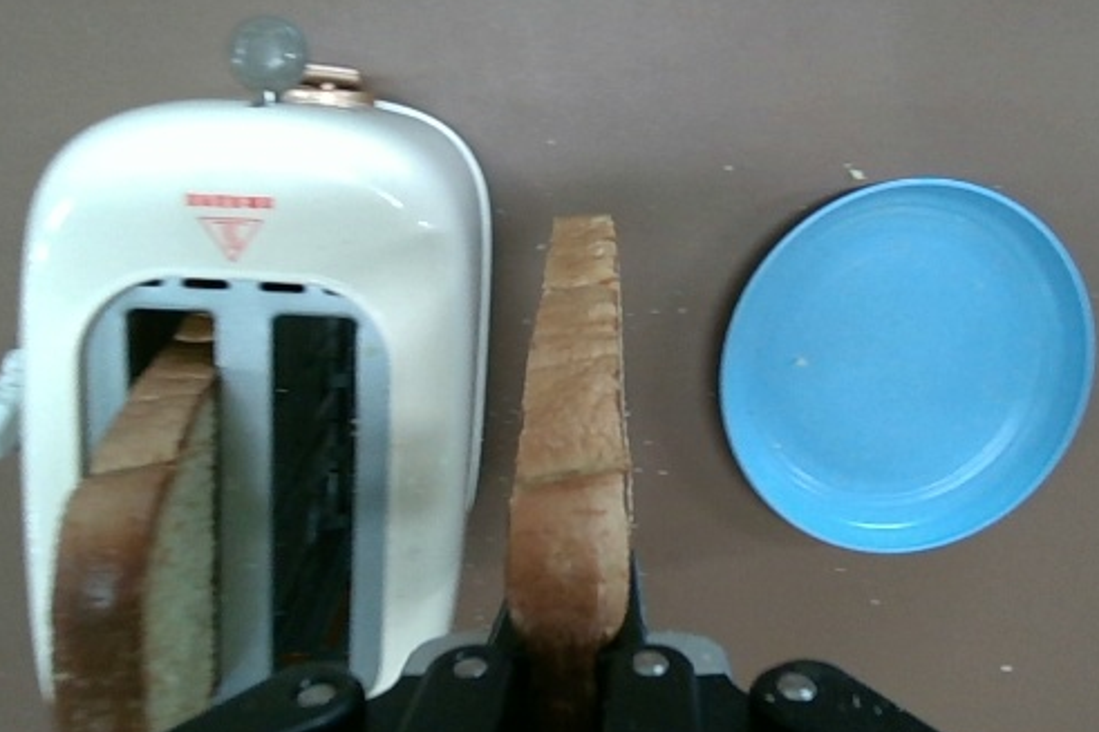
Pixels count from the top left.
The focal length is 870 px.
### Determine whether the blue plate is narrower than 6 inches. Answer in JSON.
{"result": false}

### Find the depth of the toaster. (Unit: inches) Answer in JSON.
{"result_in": 9.8}

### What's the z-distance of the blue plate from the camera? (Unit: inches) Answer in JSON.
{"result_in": 17.9}

